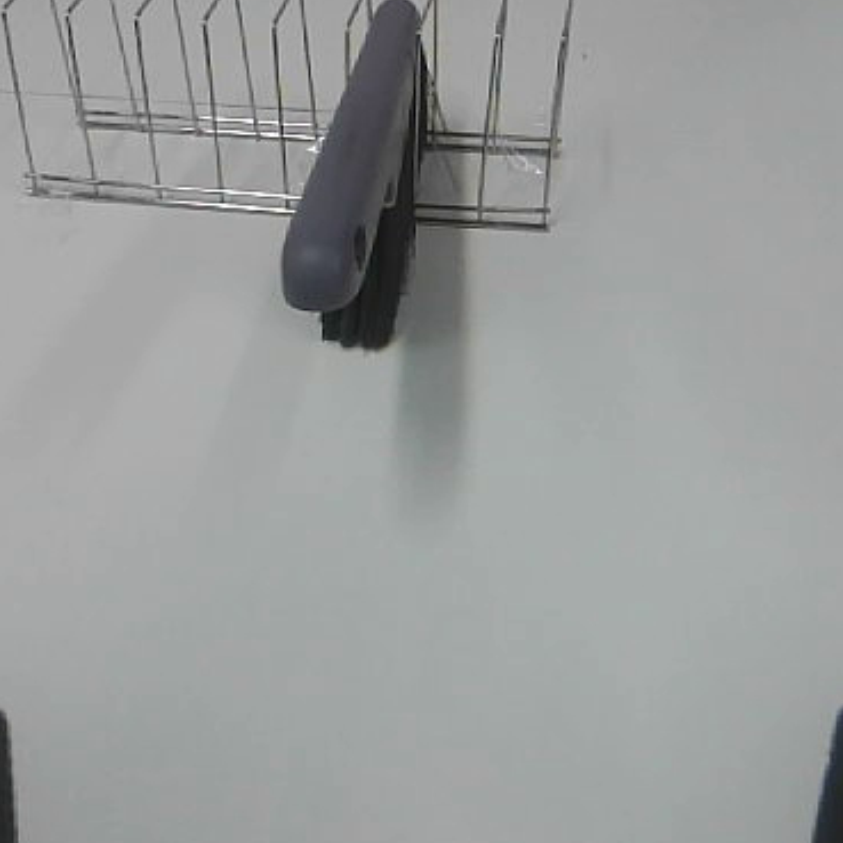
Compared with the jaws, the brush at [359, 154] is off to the left.
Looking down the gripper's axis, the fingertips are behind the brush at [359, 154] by 38.4 cm.
